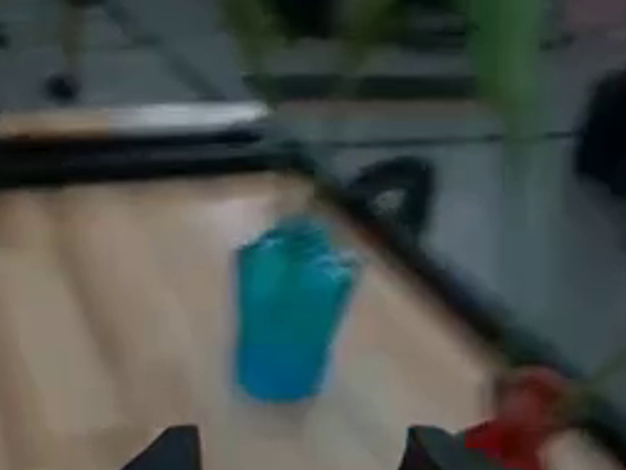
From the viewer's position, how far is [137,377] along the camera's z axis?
0.454m

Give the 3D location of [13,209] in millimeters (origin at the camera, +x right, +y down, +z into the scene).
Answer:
(-235, -21, 614)

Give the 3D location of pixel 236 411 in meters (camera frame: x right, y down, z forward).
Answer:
(-0.043, 0.099, 0.441)

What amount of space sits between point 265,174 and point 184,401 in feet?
1.125

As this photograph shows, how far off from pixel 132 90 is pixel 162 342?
2.938 meters

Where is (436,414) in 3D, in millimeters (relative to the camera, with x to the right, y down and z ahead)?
(71, 105, 470)

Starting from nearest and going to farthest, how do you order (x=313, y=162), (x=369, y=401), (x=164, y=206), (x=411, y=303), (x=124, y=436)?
(x=124, y=436) < (x=369, y=401) < (x=411, y=303) < (x=164, y=206) < (x=313, y=162)

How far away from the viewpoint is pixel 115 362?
0.462 meters

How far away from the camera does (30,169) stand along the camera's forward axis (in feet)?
2.121

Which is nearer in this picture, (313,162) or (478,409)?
(478,409)

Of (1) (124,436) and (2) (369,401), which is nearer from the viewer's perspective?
(1) (124,436)

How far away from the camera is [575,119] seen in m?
3.896

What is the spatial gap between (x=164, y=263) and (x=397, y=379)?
0.190 meters

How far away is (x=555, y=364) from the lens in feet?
1.684

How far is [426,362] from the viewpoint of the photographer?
516mm

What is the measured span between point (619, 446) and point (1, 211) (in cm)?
46.0

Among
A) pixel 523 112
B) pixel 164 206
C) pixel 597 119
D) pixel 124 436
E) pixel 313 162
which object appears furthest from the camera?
pixel 597 119

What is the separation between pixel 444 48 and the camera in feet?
15.530

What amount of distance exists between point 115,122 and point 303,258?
39.9 cm

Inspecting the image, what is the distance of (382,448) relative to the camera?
0.434 metres

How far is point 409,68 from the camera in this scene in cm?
431.1

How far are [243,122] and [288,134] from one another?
5.2 centimetres

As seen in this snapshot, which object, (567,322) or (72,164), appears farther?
(567,322)
